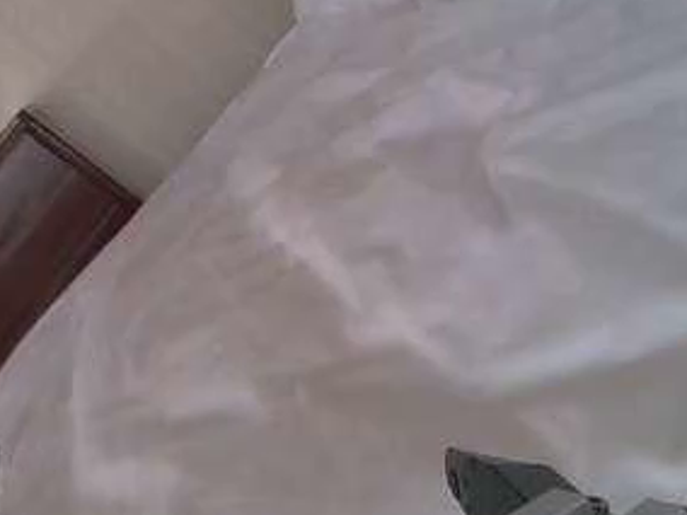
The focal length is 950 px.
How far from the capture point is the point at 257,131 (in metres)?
1.098

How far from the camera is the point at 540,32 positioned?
2.134 feet

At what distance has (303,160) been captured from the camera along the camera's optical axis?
828 mm

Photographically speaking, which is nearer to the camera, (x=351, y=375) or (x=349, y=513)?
(x=349, y=513)

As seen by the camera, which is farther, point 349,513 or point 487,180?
point 487,180

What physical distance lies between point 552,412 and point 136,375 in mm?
514

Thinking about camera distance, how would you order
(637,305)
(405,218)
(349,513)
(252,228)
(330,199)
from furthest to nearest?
(252,228)
(330,199)
(405,218)
(349,513)
(637,305)

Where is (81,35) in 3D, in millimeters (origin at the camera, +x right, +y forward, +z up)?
(-922, 3238, 787)

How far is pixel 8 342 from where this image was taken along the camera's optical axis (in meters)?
2.917

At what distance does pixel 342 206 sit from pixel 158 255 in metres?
0.436

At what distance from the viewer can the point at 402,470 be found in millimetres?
448

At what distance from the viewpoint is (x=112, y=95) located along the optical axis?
3.305 m

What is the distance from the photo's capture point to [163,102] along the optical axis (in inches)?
132.28

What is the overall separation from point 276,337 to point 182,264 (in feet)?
1.103

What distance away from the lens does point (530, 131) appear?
54.4 centimetres

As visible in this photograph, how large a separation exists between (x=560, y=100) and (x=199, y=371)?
13.18 inches

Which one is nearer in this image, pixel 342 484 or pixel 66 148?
pixel 342 484

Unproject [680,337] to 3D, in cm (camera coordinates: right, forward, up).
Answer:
(12.2, 37.4, -2.9)

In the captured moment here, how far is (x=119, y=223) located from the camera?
2.943 m

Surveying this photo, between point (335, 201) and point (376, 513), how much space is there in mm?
302

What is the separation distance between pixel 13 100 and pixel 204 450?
2888 millimetres

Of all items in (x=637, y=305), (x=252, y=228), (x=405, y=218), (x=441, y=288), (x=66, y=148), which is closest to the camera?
(x=637, y=305)

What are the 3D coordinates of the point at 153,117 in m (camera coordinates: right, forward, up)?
(-0.685, 3.359, 0.506)
